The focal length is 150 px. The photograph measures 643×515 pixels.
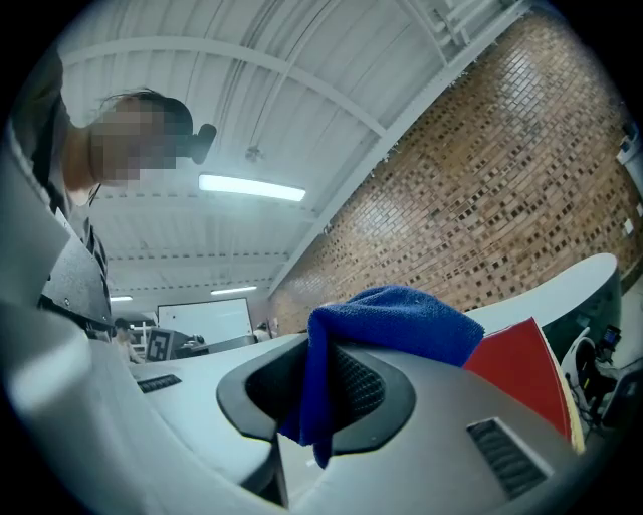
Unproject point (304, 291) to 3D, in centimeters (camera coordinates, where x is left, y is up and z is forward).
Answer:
(30.7, -77.9, 329.3)

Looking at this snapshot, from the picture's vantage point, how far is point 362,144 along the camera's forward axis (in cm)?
194.2

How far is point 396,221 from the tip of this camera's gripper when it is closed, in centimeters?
183.2

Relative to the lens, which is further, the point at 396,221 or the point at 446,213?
the point at 396,221

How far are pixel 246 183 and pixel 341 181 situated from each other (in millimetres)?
1606

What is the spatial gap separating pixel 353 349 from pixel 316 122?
221.8 centimetres

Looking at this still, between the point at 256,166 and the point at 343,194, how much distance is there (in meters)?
1.339

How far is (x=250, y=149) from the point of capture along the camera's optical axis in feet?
4.178

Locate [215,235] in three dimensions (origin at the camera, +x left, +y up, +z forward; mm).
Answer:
(1954, 379, 2548)

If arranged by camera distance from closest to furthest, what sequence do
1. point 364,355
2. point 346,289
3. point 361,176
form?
point 364,355 → point 361,176 → point 346,289

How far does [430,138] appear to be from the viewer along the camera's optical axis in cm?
118.7

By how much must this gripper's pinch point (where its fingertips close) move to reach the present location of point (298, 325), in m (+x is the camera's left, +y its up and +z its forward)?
(0.491, -1.684, 3.485)

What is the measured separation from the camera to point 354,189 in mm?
2115

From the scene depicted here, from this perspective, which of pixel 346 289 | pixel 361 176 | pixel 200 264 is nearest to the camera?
pixel 361 176

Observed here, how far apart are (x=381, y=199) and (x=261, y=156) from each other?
148.2 cm

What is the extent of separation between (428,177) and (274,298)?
491.9cm

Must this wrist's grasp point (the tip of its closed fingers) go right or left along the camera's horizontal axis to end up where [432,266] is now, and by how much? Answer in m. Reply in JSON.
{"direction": "right", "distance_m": 1.150}

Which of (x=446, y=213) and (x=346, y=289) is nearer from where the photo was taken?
(x=446, y=213)

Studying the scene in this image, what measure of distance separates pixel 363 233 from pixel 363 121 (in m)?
1.467

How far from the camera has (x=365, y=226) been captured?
1995 mm

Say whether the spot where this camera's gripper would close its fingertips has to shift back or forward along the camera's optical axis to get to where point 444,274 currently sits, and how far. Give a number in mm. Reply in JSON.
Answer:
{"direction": "forward", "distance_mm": 1119}

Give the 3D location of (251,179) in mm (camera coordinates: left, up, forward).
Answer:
(756, 860, 1530)

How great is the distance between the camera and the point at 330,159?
6.700ft

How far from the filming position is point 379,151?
1727 millimetres

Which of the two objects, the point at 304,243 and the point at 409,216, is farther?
the point at 304,243

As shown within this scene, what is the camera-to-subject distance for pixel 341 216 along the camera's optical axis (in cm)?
235.8

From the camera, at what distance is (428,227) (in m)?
1.343
